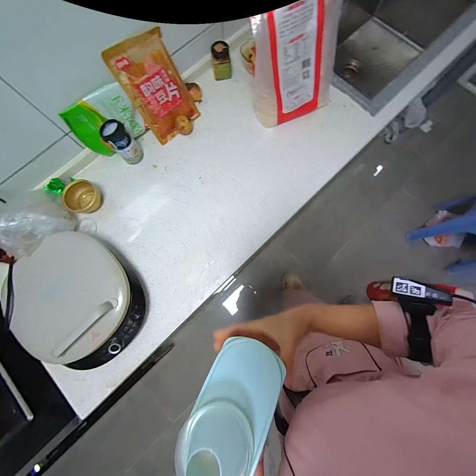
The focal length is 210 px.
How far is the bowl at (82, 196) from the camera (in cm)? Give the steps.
Edge pixels: (61, 196), (103, 196)
Actual span ≈ 12.8 cm
Span in pixels = 103 − 61 = 42 px
Depth = focal length × actual span / span in pixels = 210 × 12.8 / 42 = 64.0 cm
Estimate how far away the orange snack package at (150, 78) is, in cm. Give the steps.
Edge pixels: (126, 38), (173, 138)
Actual span ≈ 33.2 cm
Span in pixels = √((173 − 126)² + (138 − 38)²) = 110 px
Depth = focal length × actual span / span in pixels = 210 × 33.2 / 110 = 63.4 cm
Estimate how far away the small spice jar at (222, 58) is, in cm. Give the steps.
Edge pixels: (218, 40), (223, 80)
Actual span ≈ 13.5 cm
Span in pixels = √((223 − 218)² + (80 − 40)²) = 40 px
Depth = focal length × actual span / span in pixels = 210 × 13.5 / 40 = 70.9 cm
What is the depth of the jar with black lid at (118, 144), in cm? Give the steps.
Edge pixels: (103, 123), (141, 160)
Actual span ≈ 16.3 cm
Span in pixels = √((141 − 103)² + (160 − 123)²) = 53 px
Depth = focal length × actual span / span in pixels = 210 × 16.3 / 53 = 64.6 cm
